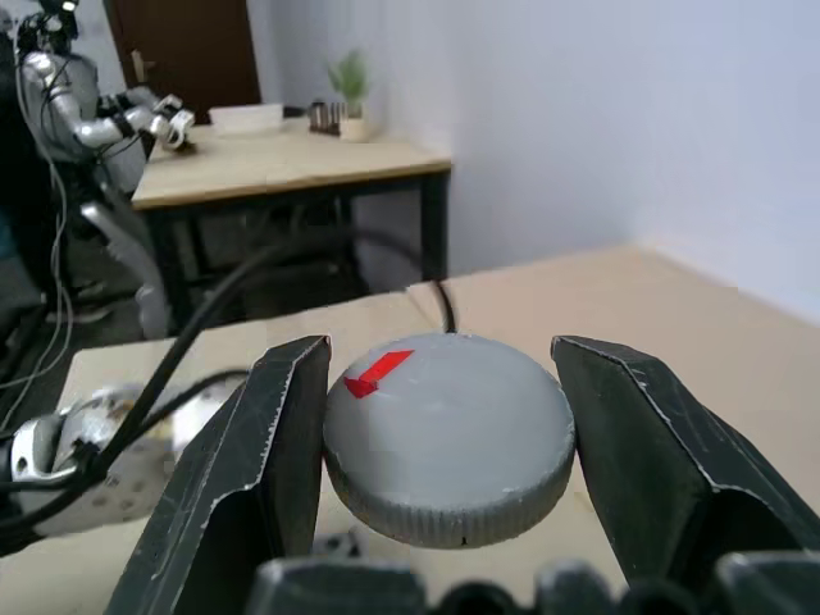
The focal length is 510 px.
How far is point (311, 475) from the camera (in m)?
0.080
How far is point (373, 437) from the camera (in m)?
0.087
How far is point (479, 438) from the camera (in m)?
0.086
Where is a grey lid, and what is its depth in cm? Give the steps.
Pixel: (446, 436)
Opposite edges: (324, 441), (574, 441)
Span in pixels = 574 - 324 = 250 px
True span ~ 4.3 cm
Depth = focal length * true span / span in pixels = 510 * 4.3 / 250 = 8.8 cm
